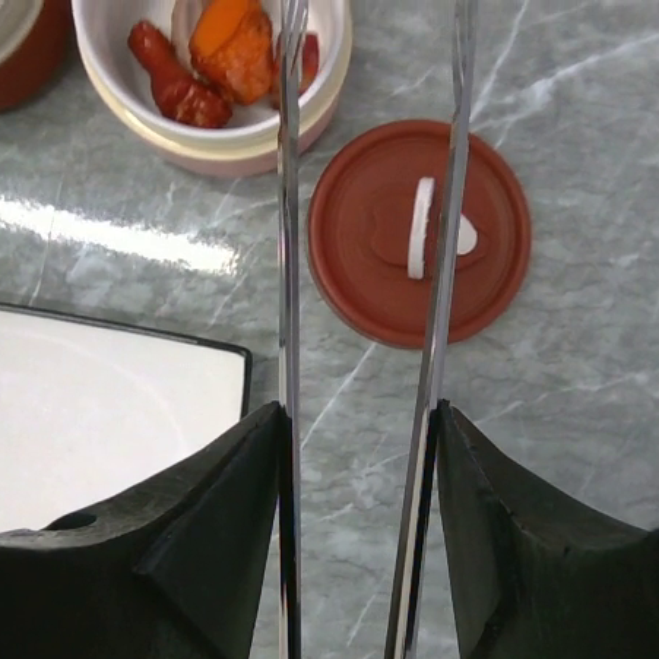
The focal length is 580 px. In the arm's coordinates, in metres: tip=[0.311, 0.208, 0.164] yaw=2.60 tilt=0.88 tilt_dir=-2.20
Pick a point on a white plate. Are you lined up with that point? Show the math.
White plate: pixel (34, 415)
Where the gripper would land if lowered vertically: (340, 383)
Gap right in the picture ≈ -0.146 m
Gap up in the picture ≈ -0.013 m
Picture right, in the arm's axes = (cos(yaw), sin(yaw)) = (cos(2.60), sin(2.60)) = (-0.857, 0.516)
Picture up, in the arm's axes = (-sin(yaw), cos(yaw)) = (-0.516, -0.857)
Move = gap right × picture right + gap up × picture up = -0.146 × (-0.857, 0.516) + (-0.013) × (-0.516, -0.857) = (0.132, -0.064) m
New position = tip + move = (0.311, 0.208) + (0.132, -0.064) = (0.443, 0.144) m
Length of the move = √(0.132² + (-0.064)²) = 0.147 m
Lined up (within 0.02 m)? 0.147 ≥ 0.02, so no
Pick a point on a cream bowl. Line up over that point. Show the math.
Cream bowl: pixel (238, 149)
Where the gripper would land if lowered vertically: (340, 383)
Gap right in the picture ≈ -0.046 m
Gap up in the picture ≈ 0.103 m
Picture right, in the arm's axes = (cos(yaw), sin(yaw)) = (cos(2.60), sin(2.60)) = (-0.857, 0.516)
Picture up, in the arm's axes = (-sin(yaw), cos(yaw)) = (-0.516, -0.857)
Move = gap right × picture right + gap up × picture up = -0.046 × (-0.857, 0.516) + 0.103 × (-0.516, -0.857) = (-0.014, -0.112) m
New position = tip + move = (0.311, 0.208) + (-0.014, -0.112) = (0.297, 0.096) m
Length of the move = √((-0.014)² + (-0.112)²) = 0.113 m
Lined up already (within 0.02 m)? 0.113 ≥ 0.02, so no
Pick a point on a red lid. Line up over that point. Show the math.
Red lid: pixel (364, 193)
Where the gripper would land if lowered vertically: (340, 383)
Gap right in the picture ≈ 0.011 m
Gap up in the picture ≈ 0.095 m
Picture right, in the arm's axes = (cos(yaw), sin(yaw)) = (cos(2.60), sin(2.60)) = (-0.857, 0.516)
Picture up, in the arm's axes = (-sin(yaw), cos(yaw)) = (-0.516, -0.857)
Move = gap right × picture right + gap up × picture up = 0.011 × (-0.857, 0.516) + 0.095 × (-0.516, -0.857) = (-0.058, -0.076) m
New position = tip + move = (0.311, 0.208) + (-0.058, -0.076) = (0.253, 0.132) m
Length of the move = √((-0.058)² + (-0.076)²) = 0.096 m
Lined up already (within 0.02 m)? 0.096 ≥ 0.02, so no
